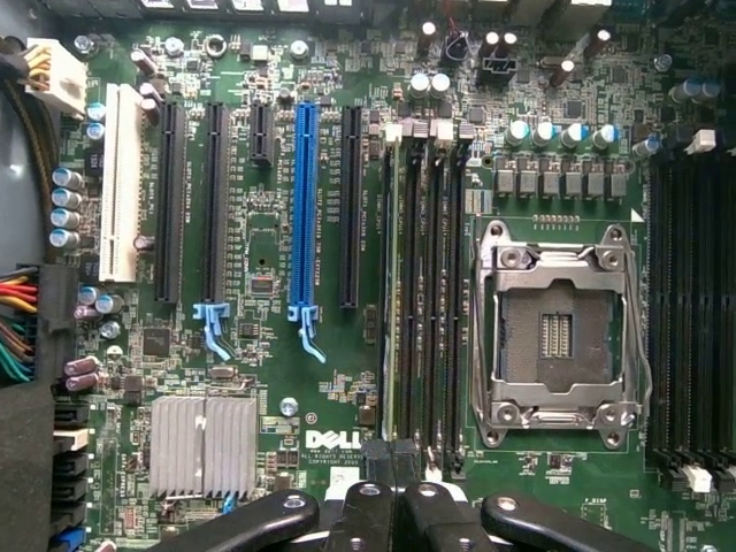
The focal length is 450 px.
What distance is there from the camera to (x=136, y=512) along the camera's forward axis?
0.677ft

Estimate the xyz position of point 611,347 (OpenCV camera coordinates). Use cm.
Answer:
(11.3, 3.1, 20.8)

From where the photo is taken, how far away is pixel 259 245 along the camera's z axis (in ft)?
0.689

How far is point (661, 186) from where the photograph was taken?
0.210m

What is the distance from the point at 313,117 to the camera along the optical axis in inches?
7.98

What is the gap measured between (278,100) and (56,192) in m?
0.108

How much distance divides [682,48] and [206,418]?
28.2cm

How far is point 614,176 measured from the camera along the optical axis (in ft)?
0.681

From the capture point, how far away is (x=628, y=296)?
0.681 ft

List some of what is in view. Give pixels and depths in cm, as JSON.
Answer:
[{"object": "square silver processor socket", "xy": [560, 334], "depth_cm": 20.8}, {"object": "grey finned heatsink", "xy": [205, 446], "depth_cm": 20.0}, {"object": "ram", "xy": [390, 289], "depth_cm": 19.3}, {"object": "green motherboard", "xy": [277, 381], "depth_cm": 20.8}]

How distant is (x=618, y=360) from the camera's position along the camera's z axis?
0.208 m

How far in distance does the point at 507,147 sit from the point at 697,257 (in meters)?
0.102

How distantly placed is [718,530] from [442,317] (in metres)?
0.164

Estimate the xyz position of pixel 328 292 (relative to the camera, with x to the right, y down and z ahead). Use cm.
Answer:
(-1.8, 0.5, 21.0)

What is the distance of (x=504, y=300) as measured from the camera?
20.7 cm
